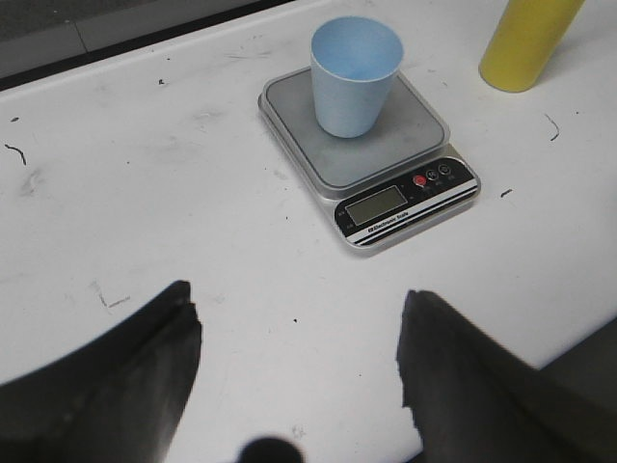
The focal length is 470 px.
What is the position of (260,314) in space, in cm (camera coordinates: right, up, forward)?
(-4.0, -8.5, 38.6)

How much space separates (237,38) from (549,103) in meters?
0.36

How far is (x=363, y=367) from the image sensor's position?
36.8cm

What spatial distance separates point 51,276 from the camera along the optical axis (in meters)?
0.39

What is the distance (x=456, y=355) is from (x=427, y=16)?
58.6cm

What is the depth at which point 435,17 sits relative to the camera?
1.955ft

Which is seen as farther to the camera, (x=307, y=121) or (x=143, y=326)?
(x=307, y=121)

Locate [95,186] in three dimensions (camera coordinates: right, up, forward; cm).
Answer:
(-19.8, 2.2, 44.2)

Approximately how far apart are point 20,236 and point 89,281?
0.256 ft

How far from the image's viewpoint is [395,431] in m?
0.35

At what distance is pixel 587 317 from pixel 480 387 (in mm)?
382

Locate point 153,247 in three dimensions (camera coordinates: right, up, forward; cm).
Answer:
(-13.5, -3.2, 41.2)

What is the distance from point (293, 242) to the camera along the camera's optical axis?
42.1 centimetres

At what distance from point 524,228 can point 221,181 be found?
0.29 meters

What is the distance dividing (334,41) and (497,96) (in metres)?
0.23

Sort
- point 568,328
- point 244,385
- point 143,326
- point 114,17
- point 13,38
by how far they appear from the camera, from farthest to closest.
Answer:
point 114,17 > point 13,38 > point 568,328 > point 244,385 > point 143,326

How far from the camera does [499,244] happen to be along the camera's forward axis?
431 mm

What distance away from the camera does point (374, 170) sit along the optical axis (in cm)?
42.2

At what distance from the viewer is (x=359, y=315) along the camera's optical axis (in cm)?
38.9

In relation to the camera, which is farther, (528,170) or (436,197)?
(528,170)

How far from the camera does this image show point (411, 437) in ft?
1.13

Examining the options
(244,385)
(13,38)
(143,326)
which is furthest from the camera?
(13,38)

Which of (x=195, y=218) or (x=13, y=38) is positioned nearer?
(x=195, y=218)
